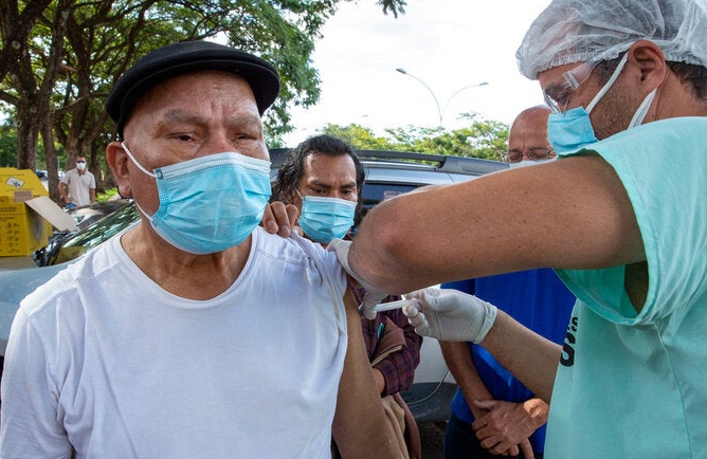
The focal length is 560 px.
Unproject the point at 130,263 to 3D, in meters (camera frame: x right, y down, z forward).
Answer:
(-0.54, 0.08, 1.35)

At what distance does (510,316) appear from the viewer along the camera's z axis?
2.18 meters

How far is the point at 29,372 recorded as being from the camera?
117 cm

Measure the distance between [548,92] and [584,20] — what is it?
0.60 ft

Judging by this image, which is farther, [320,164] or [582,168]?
[320,164]

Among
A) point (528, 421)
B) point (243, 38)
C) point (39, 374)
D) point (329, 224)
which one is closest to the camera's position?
point (39, 374)

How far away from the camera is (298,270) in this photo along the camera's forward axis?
4.92 feet

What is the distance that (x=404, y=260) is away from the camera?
893 millimetres

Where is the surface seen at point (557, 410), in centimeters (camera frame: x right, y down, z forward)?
(41, 37, 113)

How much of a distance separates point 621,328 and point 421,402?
278 cm

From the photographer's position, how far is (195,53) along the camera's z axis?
4.32ft

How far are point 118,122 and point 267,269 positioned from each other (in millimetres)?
556

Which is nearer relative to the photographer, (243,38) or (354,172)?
(354,172)

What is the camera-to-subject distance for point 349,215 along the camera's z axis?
2856mm

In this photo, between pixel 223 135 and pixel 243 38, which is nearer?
pixel 223 135

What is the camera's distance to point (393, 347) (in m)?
2.28

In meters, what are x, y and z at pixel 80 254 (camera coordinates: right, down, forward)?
(-1.69, 0.15, 3.47)

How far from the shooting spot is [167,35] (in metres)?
17.0

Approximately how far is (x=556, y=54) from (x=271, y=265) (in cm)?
89

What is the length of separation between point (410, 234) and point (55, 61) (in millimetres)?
12697

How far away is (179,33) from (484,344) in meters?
16.5

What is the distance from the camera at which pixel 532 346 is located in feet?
6.18

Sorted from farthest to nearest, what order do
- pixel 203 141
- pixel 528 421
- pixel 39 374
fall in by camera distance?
pixel 528 421 > pixel 203 141 > pixel 39 374
